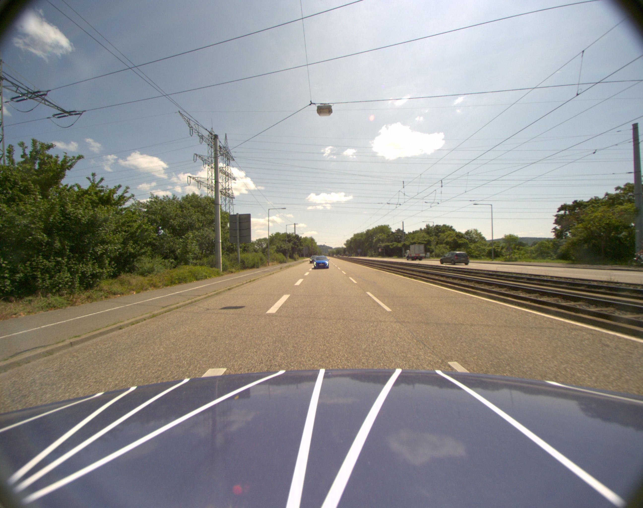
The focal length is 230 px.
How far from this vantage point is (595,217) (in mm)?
19986

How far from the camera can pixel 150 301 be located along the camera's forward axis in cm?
848

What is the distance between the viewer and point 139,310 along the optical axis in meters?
7.22

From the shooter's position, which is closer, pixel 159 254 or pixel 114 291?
pixel 114 291

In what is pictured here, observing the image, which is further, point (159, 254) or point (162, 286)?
point (159, 254)

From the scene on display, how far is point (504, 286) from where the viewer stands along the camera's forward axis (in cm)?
1013

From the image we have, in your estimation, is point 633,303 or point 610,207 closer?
point 633,303

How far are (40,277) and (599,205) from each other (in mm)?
40821

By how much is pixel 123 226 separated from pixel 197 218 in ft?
50.8

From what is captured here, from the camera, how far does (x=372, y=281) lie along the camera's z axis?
504 inches

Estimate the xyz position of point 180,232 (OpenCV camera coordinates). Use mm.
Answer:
(-16076, -2753, 25547)

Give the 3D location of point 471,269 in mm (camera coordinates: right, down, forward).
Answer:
(12977, 1076, 19650)

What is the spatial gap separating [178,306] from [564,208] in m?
39.2

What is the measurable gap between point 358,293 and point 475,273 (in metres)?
11.3

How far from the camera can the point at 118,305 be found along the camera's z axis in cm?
773

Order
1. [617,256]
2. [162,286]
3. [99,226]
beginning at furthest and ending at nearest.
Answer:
[617,256]
[162,286]
[99,226]

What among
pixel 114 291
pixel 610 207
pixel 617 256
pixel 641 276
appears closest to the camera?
pixel 114 291

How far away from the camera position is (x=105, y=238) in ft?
26.8

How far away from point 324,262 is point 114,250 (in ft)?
60.8

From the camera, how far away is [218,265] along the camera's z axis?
18231 mm

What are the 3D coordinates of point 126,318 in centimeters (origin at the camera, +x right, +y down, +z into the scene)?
(-544, 171, 625)

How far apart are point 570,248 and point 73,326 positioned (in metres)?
35.1

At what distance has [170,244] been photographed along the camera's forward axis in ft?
75.6
